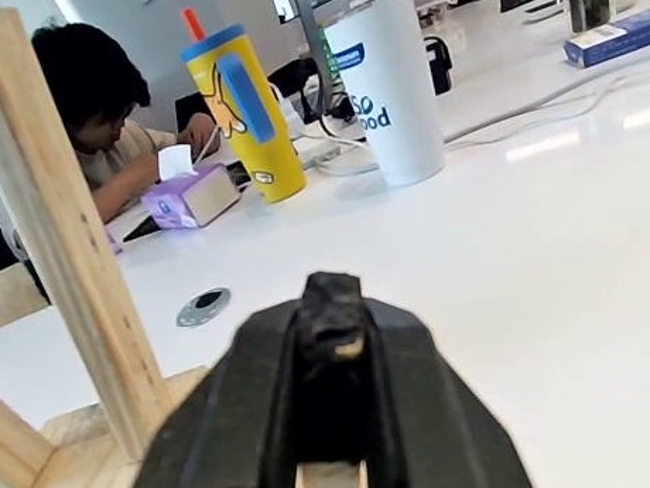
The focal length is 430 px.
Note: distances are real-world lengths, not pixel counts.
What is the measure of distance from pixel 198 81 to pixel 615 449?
547 millimetres

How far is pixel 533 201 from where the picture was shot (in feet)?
1.139

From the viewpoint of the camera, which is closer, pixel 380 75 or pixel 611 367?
pixel 611 367

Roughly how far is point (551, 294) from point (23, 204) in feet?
0.879

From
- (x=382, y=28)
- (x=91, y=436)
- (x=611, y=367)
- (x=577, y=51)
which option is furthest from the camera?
(x=577, y=51)

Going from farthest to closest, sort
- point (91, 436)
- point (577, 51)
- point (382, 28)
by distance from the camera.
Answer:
point (577, 51), point (382, 28), point (91, 436)

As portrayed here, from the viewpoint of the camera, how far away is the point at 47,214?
0.595 ft

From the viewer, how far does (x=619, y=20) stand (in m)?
0.658

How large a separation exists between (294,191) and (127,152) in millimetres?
787

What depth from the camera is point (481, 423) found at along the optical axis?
59mm

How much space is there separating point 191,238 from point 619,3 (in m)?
0.727

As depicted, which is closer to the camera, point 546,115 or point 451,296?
point 451,296

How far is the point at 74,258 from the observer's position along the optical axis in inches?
7.41

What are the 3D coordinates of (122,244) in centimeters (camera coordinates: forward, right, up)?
(73.9, -34.9, -0.1)

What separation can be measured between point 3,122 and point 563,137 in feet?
1.433

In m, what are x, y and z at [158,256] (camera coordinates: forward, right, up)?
(0.607, -0.236, -0.019)

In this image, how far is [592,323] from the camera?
0.716 feet

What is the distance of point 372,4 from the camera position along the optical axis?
0.393 m

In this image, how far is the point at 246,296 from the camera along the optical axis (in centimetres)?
39.4

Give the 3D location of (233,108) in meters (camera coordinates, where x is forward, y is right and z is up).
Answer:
(0.544, -0.111, 0.163)

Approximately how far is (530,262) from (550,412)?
12.0 cm

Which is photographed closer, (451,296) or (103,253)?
(103,253)

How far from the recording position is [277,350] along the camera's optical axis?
72mm
